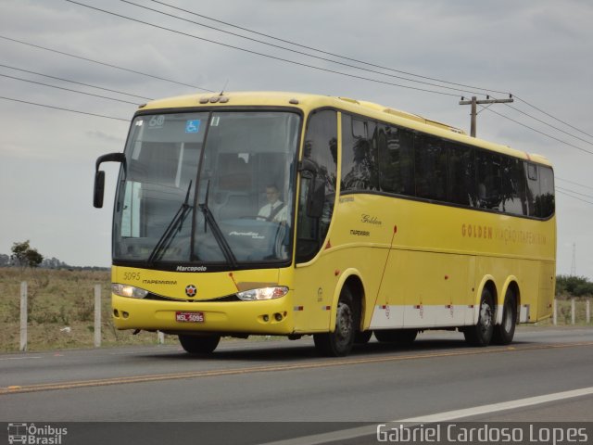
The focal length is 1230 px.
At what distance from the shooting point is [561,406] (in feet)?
38.7

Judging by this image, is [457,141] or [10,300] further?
[10,300]

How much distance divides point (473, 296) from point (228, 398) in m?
13.2

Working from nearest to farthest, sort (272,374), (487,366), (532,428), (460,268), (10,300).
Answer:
(532,428) → (272,374) → (487,366) → (460,268) → (10,300)

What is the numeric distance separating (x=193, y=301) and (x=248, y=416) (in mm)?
6640

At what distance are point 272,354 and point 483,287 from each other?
6.99m

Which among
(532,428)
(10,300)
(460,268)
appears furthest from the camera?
(10,300)

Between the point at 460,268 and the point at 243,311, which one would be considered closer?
the point at 243,311

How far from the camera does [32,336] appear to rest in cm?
2900

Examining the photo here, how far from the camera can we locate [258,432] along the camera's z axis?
9.43 metres

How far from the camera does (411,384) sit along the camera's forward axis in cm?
1394

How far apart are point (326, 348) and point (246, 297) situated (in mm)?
2076

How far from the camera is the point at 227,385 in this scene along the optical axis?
13.0m

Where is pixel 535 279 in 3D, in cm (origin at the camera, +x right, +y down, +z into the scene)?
(539, 129, 2772)

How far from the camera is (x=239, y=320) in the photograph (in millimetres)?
16703

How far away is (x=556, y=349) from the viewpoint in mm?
22969

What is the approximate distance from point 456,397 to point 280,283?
4.75 meters

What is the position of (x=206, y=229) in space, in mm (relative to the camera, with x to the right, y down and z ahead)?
(-1251, 96, 17000)

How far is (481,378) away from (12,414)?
6847 millimetres

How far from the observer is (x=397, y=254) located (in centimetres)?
2089

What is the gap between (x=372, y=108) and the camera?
2058cm

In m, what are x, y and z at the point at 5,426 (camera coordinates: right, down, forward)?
(-2.18, 1.53, 9.20)

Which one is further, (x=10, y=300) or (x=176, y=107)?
(x=10, y=300)
